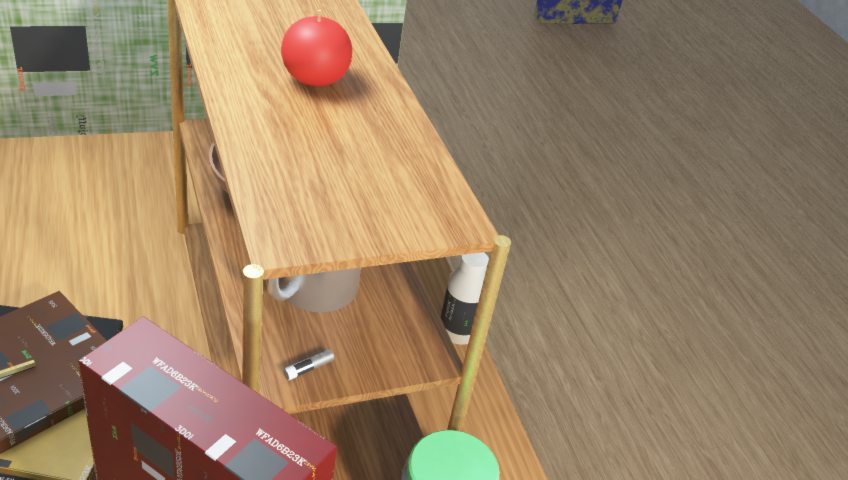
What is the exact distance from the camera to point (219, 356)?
3.131 feet

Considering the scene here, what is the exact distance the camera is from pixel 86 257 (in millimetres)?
1055

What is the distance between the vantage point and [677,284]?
7.253 ft

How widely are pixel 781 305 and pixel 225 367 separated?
166.4cm

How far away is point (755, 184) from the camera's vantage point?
2611mm

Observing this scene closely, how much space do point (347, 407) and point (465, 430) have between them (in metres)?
0.125

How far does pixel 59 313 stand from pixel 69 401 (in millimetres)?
121

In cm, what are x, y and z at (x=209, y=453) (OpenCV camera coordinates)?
(-13.0, 12.9, 54.3)

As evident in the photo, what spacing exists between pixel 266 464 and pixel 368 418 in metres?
0.381

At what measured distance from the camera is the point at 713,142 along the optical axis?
276.2 cm

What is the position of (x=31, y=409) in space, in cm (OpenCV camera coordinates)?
(-36.6, 15.8, 83.6)

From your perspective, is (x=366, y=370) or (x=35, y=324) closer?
(x=366, y=370)

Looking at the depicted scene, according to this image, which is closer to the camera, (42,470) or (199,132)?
(42,470)

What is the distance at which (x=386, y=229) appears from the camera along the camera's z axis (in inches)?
26.40

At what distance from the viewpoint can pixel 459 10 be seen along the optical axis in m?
3.231

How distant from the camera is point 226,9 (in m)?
0.904

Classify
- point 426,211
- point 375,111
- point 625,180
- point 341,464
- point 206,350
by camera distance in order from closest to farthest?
point 426,211, point 375,111, point 341,464, point 206,350, point 625,180
